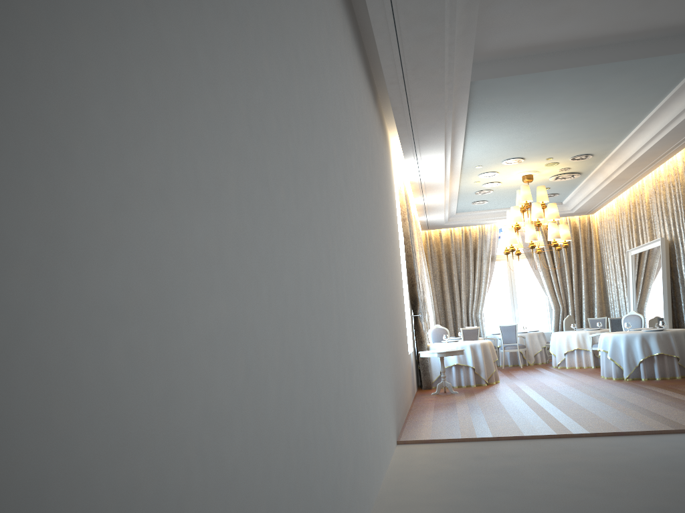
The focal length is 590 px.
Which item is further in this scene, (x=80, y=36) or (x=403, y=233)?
(x=403, y=233)

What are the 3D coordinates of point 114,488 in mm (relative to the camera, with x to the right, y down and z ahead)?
(-423, 431, 1101)

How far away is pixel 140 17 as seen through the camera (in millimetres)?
1379

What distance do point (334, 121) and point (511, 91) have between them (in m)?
4.73

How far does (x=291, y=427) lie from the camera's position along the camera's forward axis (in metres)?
2.34

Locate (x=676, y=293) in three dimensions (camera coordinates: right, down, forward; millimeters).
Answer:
(6662, 740, 11827)

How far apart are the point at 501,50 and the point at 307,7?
14.9 ft

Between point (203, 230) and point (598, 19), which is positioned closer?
point (203, 230)

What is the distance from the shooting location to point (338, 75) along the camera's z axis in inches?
181

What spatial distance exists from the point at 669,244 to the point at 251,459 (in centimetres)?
1227

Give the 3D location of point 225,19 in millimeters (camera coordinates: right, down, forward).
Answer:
(-392, -799, 1992)

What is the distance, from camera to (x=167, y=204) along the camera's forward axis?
143cm

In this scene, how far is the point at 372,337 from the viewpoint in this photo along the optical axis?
5.19 meters

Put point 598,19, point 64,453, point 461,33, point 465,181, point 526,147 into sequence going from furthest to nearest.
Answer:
point 465,181 > point 526,147 > point 598,19 > point 461,33 > point 64,453

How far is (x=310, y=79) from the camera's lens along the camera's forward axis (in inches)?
135

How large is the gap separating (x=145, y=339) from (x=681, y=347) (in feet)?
37.3

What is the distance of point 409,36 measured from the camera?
5.80 meters

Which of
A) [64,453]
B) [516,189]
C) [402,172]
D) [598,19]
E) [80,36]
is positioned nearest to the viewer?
[64,453]

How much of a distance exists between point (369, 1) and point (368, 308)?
8.73ft

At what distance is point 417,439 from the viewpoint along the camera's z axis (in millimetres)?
6524

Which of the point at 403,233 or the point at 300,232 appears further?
the point at 403,233

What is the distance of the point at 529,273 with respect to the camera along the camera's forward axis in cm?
2392

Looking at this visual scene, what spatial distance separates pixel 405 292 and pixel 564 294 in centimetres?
756
